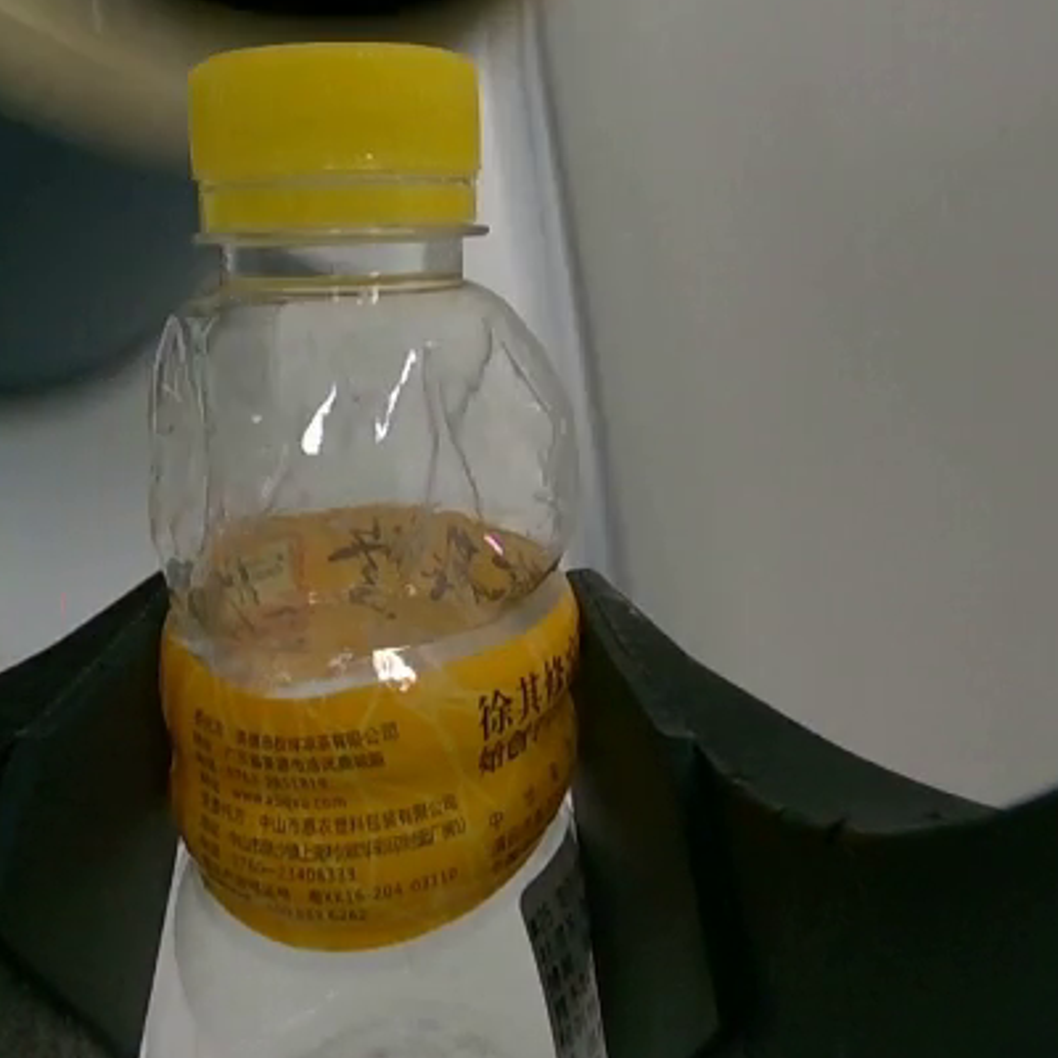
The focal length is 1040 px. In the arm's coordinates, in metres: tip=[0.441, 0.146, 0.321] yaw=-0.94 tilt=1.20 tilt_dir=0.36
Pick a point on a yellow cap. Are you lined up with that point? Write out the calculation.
Yellow cap: pixel (321, 136)
Spot straight below the gripper: (382, 591)
Gap right in the image ≈ -0.037 m
Gap up in the image ≈ 0.036 m
Image right, in the arm's axes = (cos(yaw), sin(yaw)) = (cos(-0.94), sin(-0.94)) = (0.590, -0.808)
Image up, in the arm's axes = (-sin(yaw), cos(yaw)) = (0.808, 0.590)
Move = gap right × image right + gap up × image up = -0.037 × (0.590, -0.808) + 0.036 × (0.808, 0.590) = (0.007, 0.051) m
Target = tip + move = (0.441, 0.146) + (0.007, 0.051) = (0.448, 0.197) m
Length of the move = √(0.007² + 0.051²) = 0.051 m
Lined up (within 0.02 m)? 0.051 ≥ 0.02, so no
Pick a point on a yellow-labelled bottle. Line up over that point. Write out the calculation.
Yellow-labelled bottle: pixel (366, 445)
Spot straight below the gripper: (382, 591)
Gap right in the image ≈ -0.027 m
Gap up in the image ≈ 0.009 m
Image right, in the arm's axes = (cos(yaw), sin(yaw)) = (cos(-0.94), sin(-0.94)) = (0.590, -0.808)
Image up, in the arm's axes = (-sin(yaw), cos(yaw)) = (0.808, 0.590)
Move = gap right × image right + gap up × image up = -0.027 × (0.590, -0.808) + 0.009 × (0.808, 0.590) = (-0.009, 0.027) m
Target = tip + move = (0.441, 0.146) + (-0.009, 0.027) = (0.432, 0.173) m
Length of the move = √((-0.009)² + 0.027²) = 0.028 m
Lined up before moving (within 0.02 m)? 0.028 ≥ 0.02, so no
